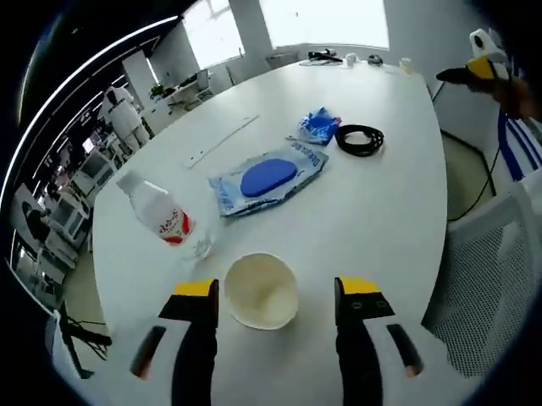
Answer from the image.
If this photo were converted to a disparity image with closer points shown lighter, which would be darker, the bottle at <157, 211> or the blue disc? the blue disc
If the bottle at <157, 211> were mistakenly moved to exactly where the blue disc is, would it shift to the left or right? right
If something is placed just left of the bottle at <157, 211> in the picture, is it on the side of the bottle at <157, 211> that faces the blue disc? no
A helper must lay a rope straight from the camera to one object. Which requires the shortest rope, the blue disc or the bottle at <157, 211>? the bottle
